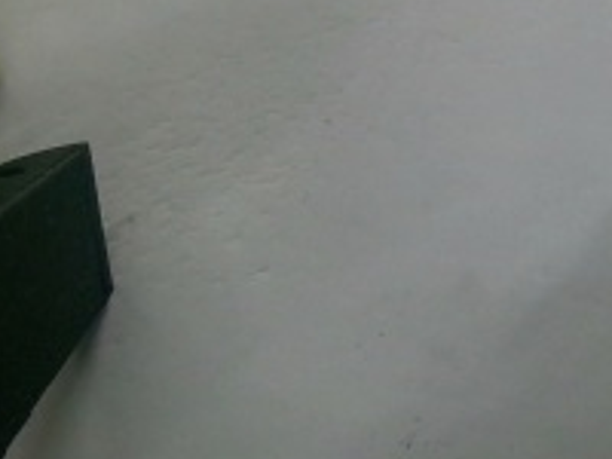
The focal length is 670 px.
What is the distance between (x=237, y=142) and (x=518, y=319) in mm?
52

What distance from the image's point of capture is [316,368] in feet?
0.314

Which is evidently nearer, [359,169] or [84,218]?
[84,218]

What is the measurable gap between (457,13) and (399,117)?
25mm

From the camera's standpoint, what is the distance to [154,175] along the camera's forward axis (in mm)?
109

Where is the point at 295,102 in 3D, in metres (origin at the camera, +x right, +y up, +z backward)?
(-0.002, 0.021, -0.112)

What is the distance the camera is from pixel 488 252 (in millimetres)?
100

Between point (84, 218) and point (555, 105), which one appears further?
point (555, 105)

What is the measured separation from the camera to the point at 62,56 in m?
0.118

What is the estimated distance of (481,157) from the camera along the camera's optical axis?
0.106 meters

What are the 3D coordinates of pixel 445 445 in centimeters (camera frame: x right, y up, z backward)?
(1.9, -2.9, -9.1)

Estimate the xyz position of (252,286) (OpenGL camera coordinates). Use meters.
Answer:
(-0.008, -0.008, -0.101)

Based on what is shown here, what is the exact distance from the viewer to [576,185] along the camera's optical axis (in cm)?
10.3

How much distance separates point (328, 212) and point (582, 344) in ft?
0.140

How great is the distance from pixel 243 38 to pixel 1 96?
1.63 inches

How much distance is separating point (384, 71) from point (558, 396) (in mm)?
59

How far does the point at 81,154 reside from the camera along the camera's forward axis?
8.5 centimetres

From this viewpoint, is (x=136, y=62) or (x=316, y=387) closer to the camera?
(x=316, y=387)

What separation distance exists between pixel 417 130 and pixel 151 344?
0.053m

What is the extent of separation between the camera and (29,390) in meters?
0.076

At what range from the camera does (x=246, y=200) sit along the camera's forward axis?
106mm
